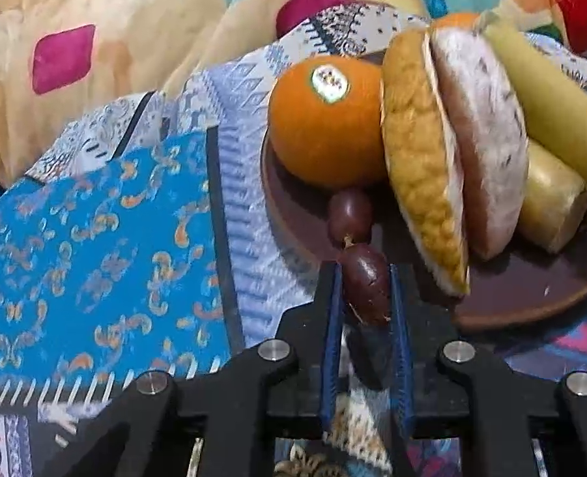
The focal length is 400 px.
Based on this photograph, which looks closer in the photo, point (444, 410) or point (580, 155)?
point (444, 410)

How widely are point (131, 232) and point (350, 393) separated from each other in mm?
132

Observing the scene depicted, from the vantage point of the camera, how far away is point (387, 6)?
35.6cm

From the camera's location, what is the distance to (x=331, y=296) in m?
0.107

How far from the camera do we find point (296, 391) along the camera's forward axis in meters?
0.079

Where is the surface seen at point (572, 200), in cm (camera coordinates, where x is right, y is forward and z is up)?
(10.7, 12.7, 1.1)

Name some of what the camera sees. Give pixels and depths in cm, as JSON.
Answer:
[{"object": "brown plate", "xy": [550, 286], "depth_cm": 13.4}, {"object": "dark grape", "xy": [349, 208], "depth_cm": 16.0}]

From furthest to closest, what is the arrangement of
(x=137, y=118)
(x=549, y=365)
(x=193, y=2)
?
(x=193, y=2)
(x=137, y=118)
(x=549, y=365)

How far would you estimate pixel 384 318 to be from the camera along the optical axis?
0.122 m

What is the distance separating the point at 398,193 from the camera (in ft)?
0.404

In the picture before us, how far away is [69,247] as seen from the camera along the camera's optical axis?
0.198 m

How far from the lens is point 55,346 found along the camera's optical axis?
6.59 inches

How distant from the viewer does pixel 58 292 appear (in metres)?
0.184

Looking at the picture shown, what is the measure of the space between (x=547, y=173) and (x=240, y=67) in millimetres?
289

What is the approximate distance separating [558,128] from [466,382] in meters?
0.130

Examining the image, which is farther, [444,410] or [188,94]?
[188,94]

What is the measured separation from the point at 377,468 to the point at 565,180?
0.437 ft

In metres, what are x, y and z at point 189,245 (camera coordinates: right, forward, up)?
(-0.050, 0.190, -0.004)
